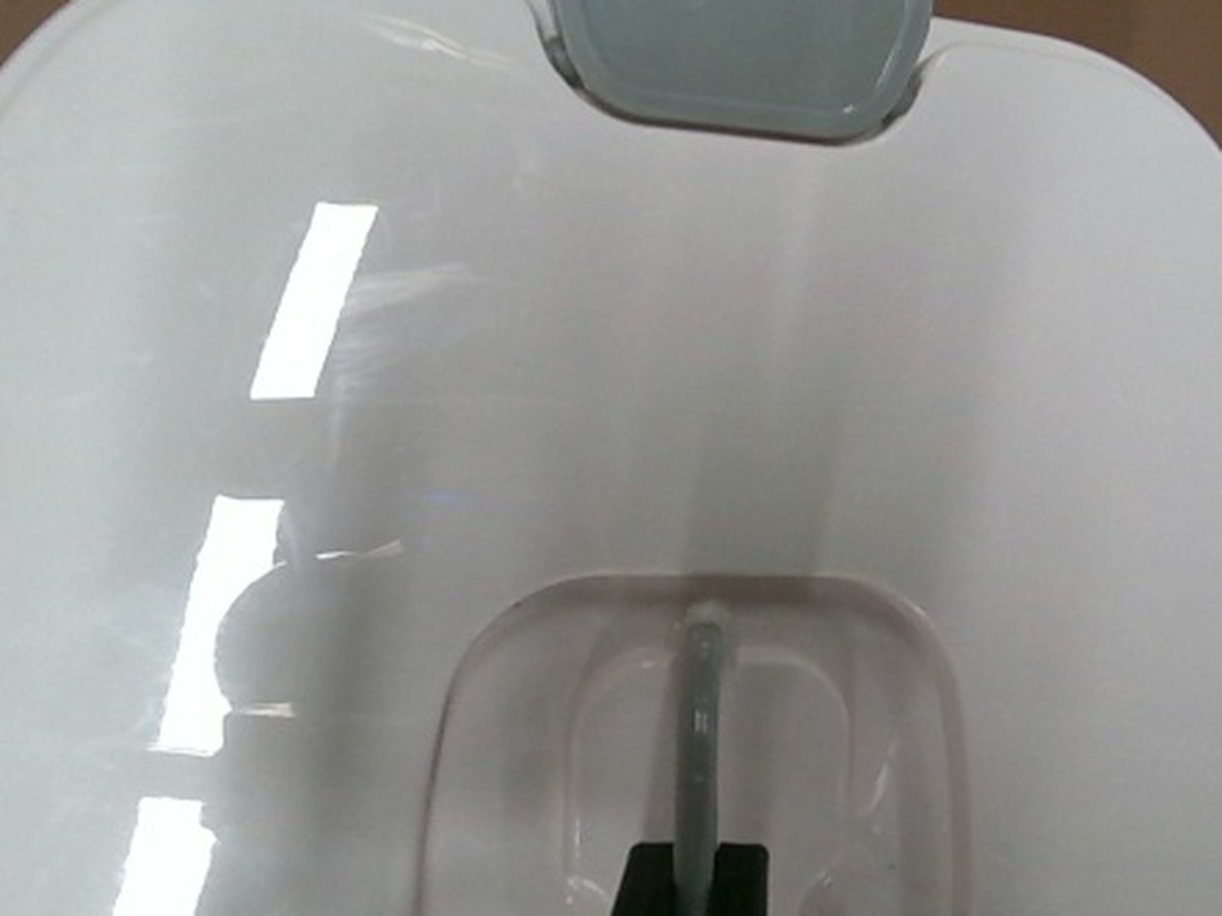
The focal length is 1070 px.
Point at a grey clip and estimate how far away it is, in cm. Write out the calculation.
Position in the image: (707, 37)
Edges: (556, 12), (913, 68)
Span in the image = √((913 - 556)² + (68 - 12)²) = 361 px
Actual span ≈ 5.8 cm
Depth = focal length × actual span / span in the image = 1070 × 5.8 / 361 = 17.2 cm
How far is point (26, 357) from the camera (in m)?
0.158
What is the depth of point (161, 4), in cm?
15.3
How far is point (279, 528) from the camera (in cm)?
17.8
